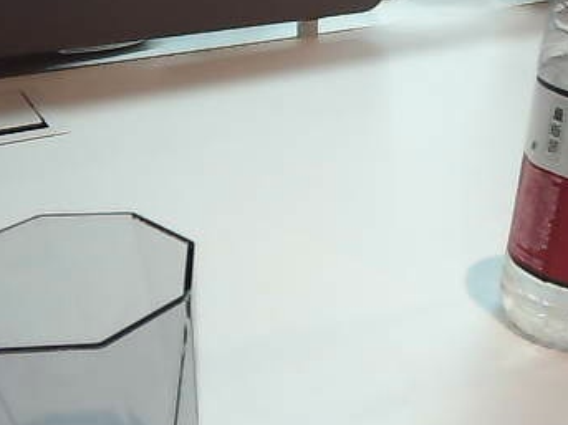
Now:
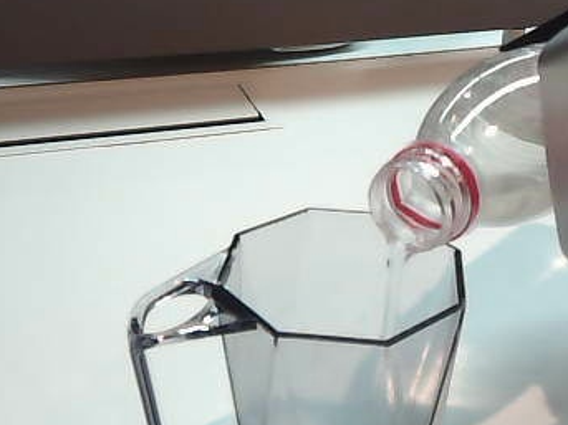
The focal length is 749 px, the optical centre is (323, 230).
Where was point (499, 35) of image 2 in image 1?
[294, 27]
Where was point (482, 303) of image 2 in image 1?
[267, 290]
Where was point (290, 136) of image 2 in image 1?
[76, 141]
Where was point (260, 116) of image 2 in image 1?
[43, 123]
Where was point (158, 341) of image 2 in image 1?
out of view
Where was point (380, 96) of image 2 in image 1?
[174, 94]
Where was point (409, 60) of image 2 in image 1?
[206, 55]
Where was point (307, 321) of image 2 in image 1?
[55, 332]
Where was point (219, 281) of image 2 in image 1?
out of view
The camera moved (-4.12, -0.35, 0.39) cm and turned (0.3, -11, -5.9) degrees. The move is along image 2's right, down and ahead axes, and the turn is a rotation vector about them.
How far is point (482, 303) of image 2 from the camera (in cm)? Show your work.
Same point in image 1: (267, 290)
Lens distortion: small
With the camera's turn undone = (267, 290) rotated by (-0.3, 11, 5.9) degrees = (405, 295)
Shift in x = 405 − 482 = -77 px
Pixels from centre = 405 − 323 = 82 px
Depth = (focal length × move right − pixels from centre × move ahead) / shift = (749 × (-4.12) − 82 × 0.39) / (-77) = (-3085.88 − 31.98) / (-77) = -3117.86 / (-77) = 40.5 cm
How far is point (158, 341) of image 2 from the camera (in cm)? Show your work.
Same point in image 1: out of view, so can't triangulate
Estimated depth ≈ 22.4 cm
